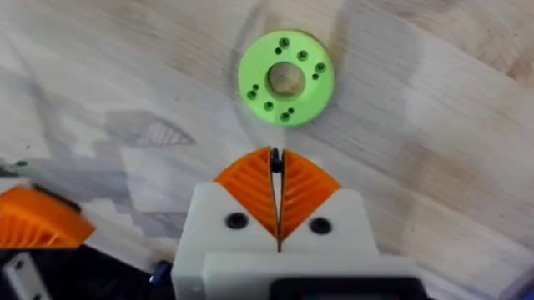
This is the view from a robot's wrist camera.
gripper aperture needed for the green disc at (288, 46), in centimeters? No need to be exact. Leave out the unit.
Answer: 9
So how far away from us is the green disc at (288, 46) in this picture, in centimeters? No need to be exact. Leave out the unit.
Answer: 27
